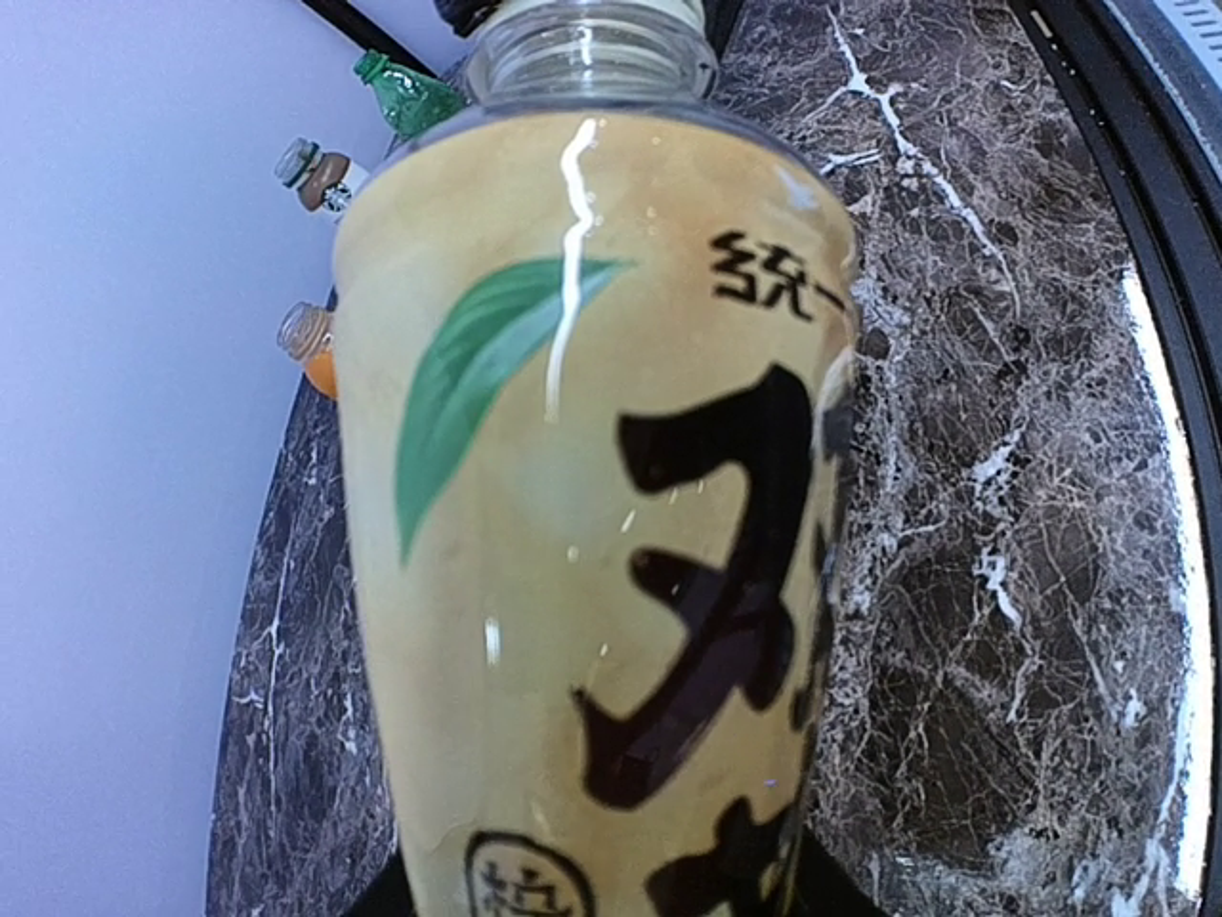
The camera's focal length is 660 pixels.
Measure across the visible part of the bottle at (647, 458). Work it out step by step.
Physical size ≈ 5.2 cm
Opposite edges: (342, 458), (846, 458)
Apparent size = 846 - 342 = 504 px
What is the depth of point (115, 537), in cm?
50.2
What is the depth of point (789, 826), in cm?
6.3
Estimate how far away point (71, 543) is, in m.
0.465
